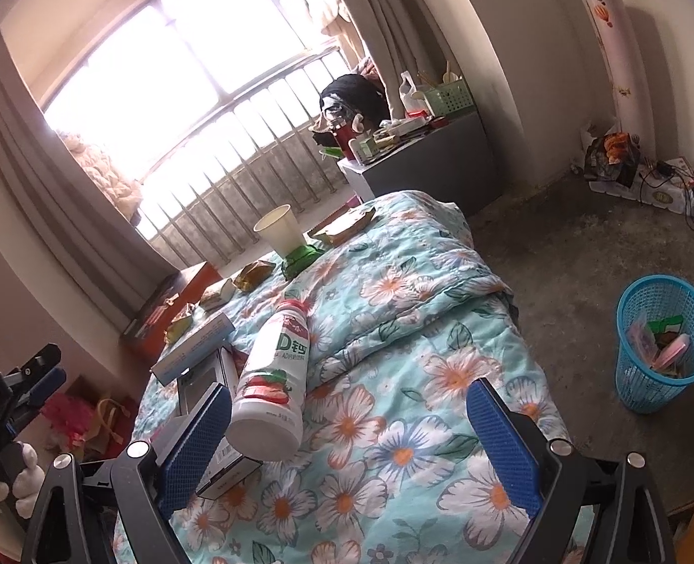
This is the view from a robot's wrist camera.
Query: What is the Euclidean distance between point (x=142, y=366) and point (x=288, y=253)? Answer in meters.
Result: 1.289 m
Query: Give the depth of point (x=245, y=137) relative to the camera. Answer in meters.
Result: 2.041 m
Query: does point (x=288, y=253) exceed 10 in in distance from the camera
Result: yes
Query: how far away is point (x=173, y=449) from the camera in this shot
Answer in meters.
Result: 0.071 m
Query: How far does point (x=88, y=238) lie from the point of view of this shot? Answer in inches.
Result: 43.3 in
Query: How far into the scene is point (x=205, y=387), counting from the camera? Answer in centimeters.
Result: 32.7 cm
